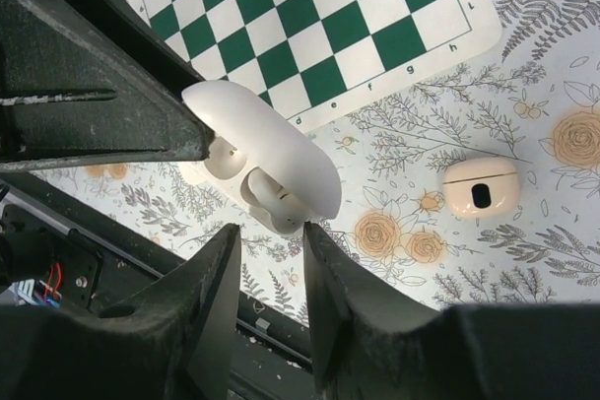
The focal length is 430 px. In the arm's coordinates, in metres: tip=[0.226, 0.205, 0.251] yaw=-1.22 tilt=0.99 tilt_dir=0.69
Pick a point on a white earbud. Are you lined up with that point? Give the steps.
White earbud: at (288, 210)
Going straight down, the gripper lands at: (278, 232)
Error right in the picture ≈ 0.005 m
Error up in the picture ≈ 0.008 m
Picture right, in the arm's axes = (cos(yaw), sin(yaw)) = (cos(-1.22), sin(-1.22)) = (0.344, -0.939)
Picture up, in the arm's axes = (-sin(yaw), cos(yaw)) = (0.939, 0.344)
Move = error right × picture right + error up × picture up = 0.005 × (0.344, -0.939) + 0.008 × (0.939, 0.344) = (0.009, -0.002) m
Goal = tip + move = (0.226, 0.205) + (0.009, -0.002) = (0.235, 0.203) m
Distance to move = √(0.009² + (-0.002)²) = 0.009 m
Lined up (within 0.02 m)? 0.009 < 0.02, so yes
